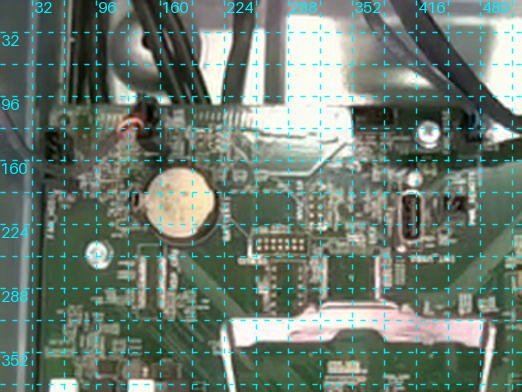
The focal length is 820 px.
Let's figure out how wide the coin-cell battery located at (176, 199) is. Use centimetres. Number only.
2.2
